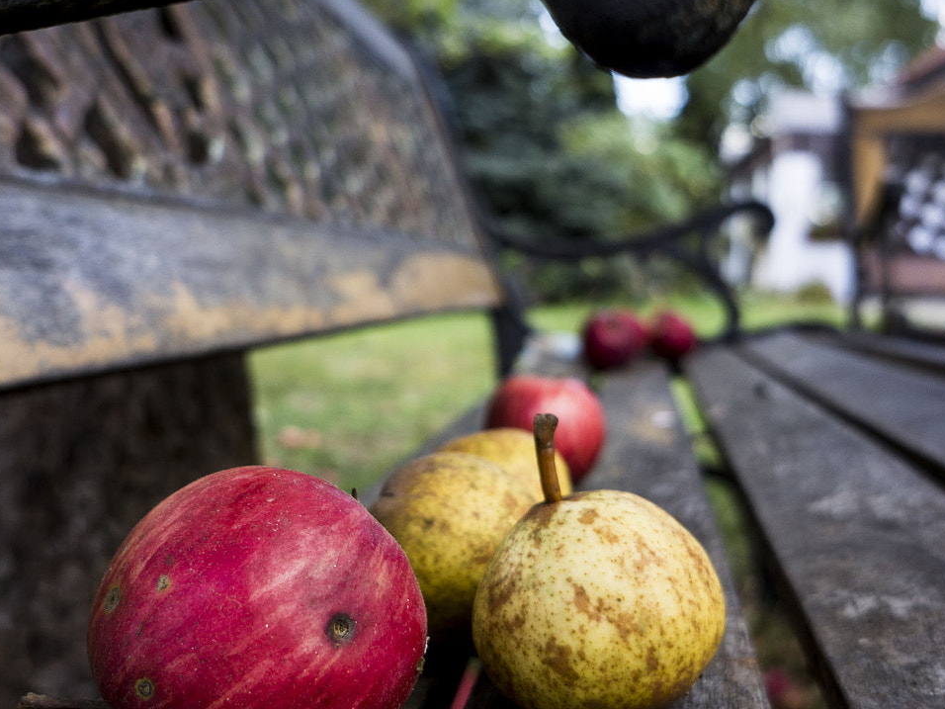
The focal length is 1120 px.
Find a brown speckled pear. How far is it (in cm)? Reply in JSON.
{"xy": [596, 608], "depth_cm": 27.8}
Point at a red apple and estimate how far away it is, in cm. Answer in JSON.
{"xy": [256, 632], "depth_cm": 24.6}
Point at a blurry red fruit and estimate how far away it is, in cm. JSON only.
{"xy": [557, 402], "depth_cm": 46.6}
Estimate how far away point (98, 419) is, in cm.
64.3
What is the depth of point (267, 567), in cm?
25.1
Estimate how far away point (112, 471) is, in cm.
65.5
